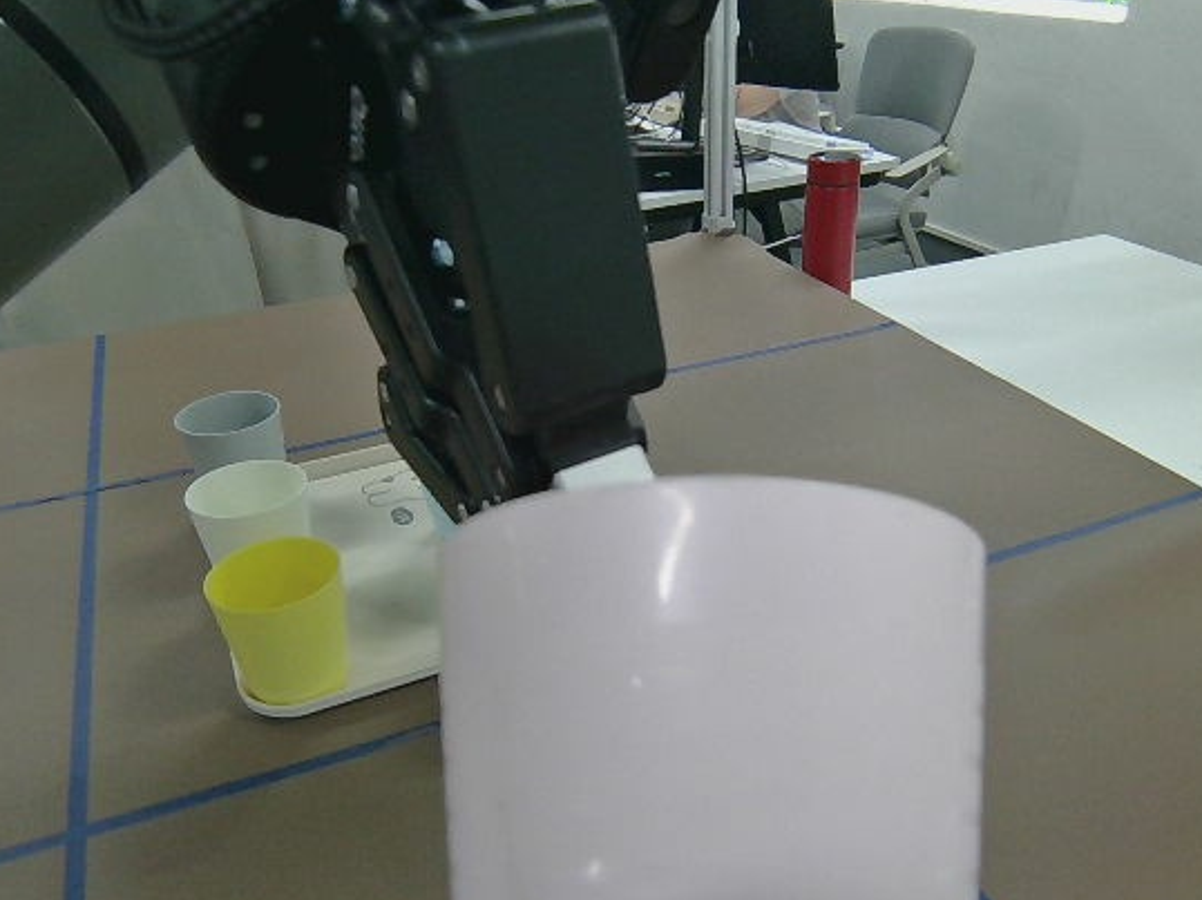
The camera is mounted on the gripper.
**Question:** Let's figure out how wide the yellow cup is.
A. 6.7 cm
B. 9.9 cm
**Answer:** A

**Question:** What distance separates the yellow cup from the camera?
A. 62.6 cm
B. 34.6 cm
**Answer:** A

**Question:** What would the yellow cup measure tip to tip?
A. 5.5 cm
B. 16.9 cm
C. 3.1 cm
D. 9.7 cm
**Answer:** D

